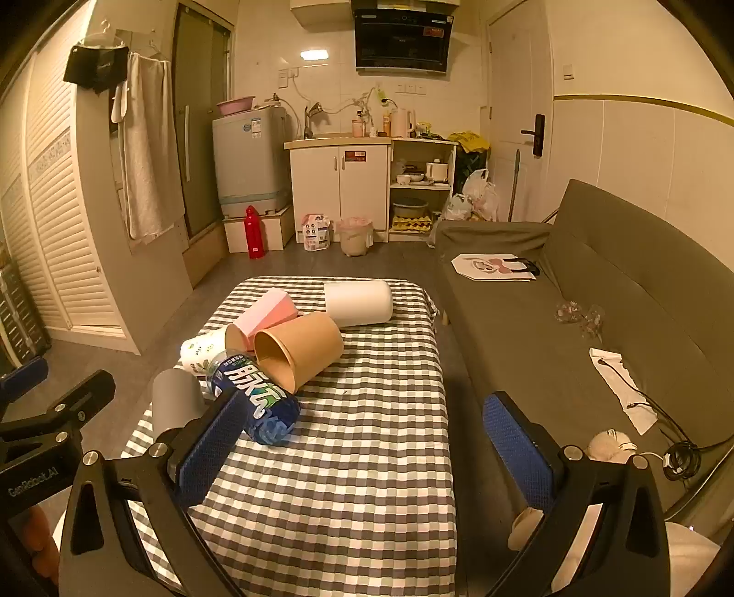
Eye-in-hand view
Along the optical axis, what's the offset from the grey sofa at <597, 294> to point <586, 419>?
-25.6 cm
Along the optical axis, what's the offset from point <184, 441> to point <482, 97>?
169.0 cm
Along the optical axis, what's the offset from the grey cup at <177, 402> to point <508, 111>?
119.7 cm
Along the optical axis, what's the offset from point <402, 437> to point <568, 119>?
57.6 cm
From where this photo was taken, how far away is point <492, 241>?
115.3 cm
